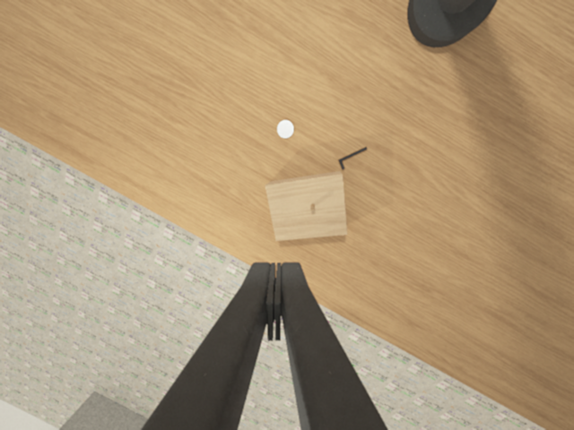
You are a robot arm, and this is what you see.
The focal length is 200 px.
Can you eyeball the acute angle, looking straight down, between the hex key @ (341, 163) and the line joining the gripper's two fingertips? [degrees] 26
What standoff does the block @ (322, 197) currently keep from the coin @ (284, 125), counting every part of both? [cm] 6
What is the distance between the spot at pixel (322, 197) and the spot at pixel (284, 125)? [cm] 13
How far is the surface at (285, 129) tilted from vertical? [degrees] 90
